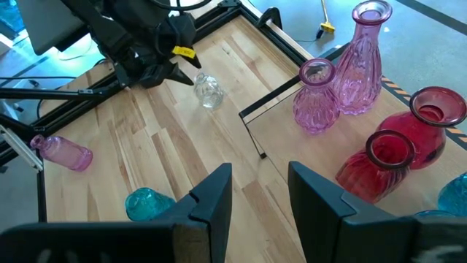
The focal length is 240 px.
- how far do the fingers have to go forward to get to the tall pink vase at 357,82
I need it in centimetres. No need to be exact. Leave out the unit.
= 20
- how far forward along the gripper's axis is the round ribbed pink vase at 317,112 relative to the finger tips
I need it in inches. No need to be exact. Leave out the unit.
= 8
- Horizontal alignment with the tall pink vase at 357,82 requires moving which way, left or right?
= right
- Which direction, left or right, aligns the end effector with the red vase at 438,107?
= right
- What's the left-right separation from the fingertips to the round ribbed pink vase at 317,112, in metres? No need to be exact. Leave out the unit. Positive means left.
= -0.09
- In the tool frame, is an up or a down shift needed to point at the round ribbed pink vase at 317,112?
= down
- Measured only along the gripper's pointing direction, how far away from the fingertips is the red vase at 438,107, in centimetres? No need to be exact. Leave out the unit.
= 12
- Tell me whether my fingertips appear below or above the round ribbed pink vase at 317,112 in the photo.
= below
